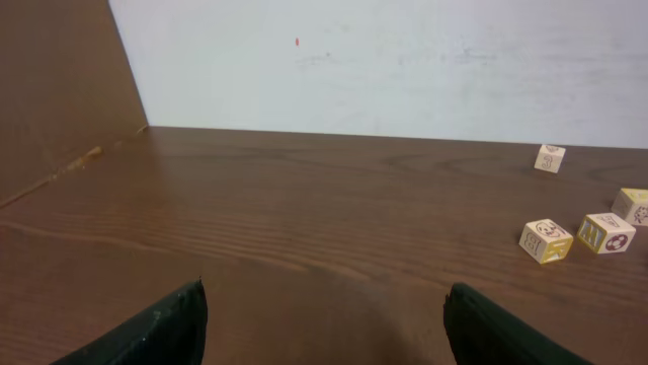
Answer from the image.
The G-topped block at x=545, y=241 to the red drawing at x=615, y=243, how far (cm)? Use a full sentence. Between the G-topped block at x=545, y=241 and the red drawing at x=615, y=243, the distance is 8.1 cm.
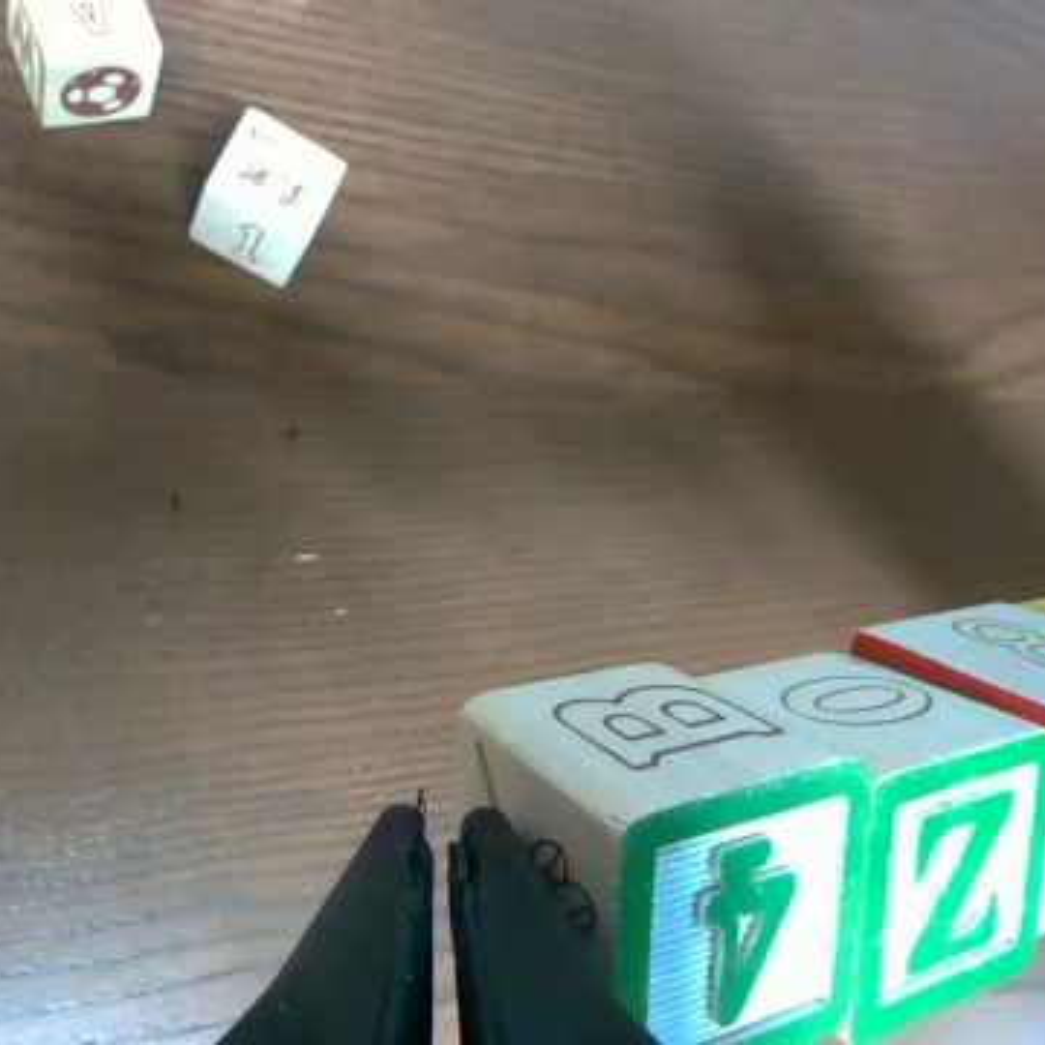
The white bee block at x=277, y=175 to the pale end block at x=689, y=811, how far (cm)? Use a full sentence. Between the white bee block at x=277, y=175 and the pale end block at x=689, y=811, the distance is 21.6 cm.
